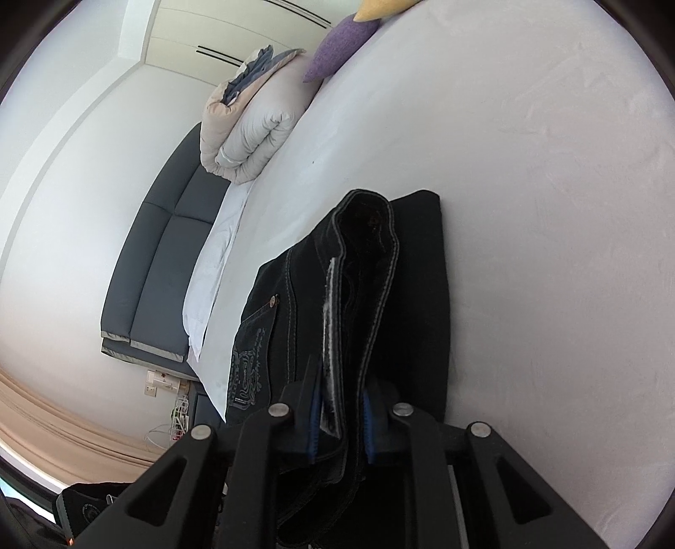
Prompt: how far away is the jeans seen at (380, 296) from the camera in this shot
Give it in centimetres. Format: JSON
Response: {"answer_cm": 13.1}

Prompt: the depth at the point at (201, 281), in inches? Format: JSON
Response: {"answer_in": 50.9}

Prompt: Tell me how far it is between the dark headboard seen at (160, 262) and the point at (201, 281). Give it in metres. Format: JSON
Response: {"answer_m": 0.608}

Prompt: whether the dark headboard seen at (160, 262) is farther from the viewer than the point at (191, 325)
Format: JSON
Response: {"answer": true}

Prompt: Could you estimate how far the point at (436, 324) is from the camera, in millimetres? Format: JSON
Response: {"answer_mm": 121}

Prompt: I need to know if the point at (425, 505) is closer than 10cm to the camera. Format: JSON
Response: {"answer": true}

